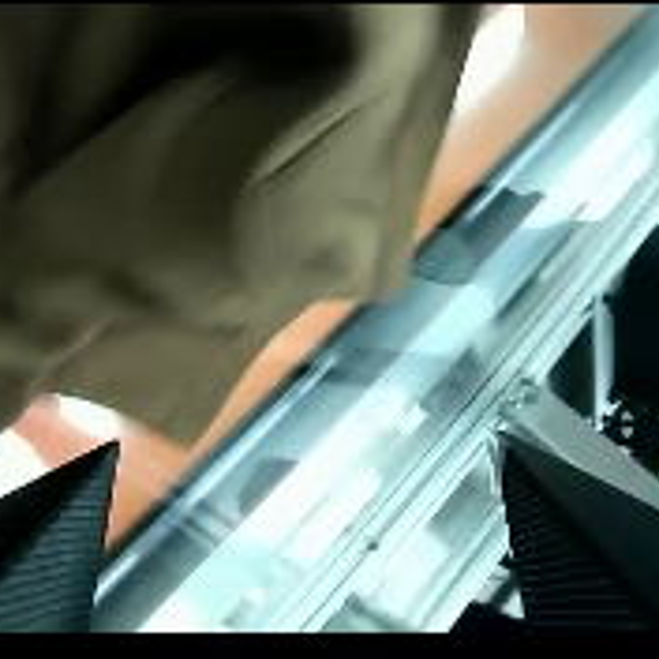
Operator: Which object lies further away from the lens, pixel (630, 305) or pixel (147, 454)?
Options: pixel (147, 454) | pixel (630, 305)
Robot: pixel (630, 305)
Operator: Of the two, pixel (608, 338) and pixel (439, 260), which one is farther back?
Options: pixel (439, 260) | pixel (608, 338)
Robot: pixel (608, 338)
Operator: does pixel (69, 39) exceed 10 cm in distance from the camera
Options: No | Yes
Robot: Yes
